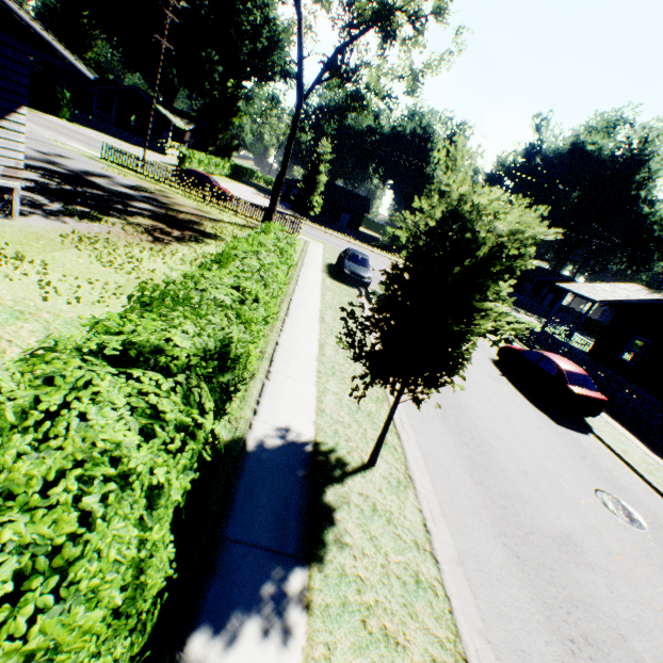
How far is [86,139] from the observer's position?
32.2m

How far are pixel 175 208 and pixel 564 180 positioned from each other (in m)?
74.1

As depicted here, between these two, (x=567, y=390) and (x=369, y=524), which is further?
(x=567, y=390)

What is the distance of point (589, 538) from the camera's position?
6904mm

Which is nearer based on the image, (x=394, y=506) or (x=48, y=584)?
(x=48, y=584)

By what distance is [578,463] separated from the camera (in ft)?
32.5

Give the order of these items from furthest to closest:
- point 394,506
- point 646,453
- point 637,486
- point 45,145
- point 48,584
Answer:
point 45,145 → point 646,453 → point 637,486 → point 394,506 → point 48,584

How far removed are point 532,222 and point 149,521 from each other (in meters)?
5.76

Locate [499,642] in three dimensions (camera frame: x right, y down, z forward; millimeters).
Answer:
(2115, 3918, 4303)

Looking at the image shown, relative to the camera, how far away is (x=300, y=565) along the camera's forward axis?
4.08 m

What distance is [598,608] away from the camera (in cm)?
539

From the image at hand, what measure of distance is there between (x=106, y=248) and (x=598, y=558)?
47.4ft

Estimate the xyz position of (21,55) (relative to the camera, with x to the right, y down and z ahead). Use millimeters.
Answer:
(-7684, -6835, 8432)

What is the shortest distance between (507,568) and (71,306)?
9498 millimetres

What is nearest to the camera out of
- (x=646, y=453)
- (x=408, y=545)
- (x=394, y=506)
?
(x=408, y=545)

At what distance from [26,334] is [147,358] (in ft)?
14.0

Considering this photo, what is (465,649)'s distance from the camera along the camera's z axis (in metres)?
3.95

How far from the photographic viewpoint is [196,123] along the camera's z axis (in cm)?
5265

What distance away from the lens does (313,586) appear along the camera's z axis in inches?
154

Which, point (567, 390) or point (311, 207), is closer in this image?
point (567, 390)

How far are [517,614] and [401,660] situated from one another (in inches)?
87.6

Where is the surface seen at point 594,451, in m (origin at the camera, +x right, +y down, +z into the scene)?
(8.58, 3.92, 11.19)

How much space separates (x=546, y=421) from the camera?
39.2ft
